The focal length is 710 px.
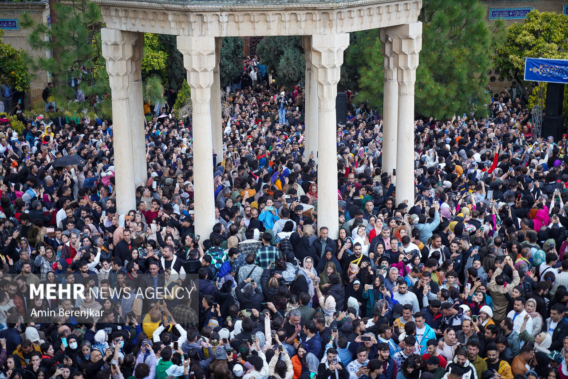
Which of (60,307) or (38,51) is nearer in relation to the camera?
(60,307)

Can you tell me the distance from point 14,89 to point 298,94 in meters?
11.2

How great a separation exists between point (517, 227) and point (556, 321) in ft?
13.6

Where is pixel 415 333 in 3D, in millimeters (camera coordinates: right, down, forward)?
(1796, 1975, 9727)

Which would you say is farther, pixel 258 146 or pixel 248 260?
pixel 258 146

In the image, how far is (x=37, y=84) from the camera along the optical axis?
1152 inches

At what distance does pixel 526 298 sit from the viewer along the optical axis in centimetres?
1064

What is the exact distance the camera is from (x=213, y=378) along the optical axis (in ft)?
30.4

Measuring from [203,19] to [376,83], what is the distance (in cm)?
1077

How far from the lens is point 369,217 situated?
45.0 feet

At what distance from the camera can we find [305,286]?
1138 centimetres

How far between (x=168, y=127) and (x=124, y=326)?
484 inches

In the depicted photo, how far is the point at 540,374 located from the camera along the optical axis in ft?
30.3

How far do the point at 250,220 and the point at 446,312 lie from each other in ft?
15.6

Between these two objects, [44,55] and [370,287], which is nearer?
[370,287]

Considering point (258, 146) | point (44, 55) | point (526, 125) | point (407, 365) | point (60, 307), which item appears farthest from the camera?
point (44, 55)

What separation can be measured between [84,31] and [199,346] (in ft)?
47.4

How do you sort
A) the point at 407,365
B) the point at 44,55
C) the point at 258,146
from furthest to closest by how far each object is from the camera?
the point at 44,55 → the point at 258,146 → the point at 407,365

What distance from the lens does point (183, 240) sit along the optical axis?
44.8 feet

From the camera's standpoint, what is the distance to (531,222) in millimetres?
13203

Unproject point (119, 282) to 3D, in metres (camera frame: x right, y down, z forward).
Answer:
(-2.61, 1.48, 11.27)

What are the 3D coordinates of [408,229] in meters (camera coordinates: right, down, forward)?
(2.40, 0.78, 13.66)

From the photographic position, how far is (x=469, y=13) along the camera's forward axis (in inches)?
881
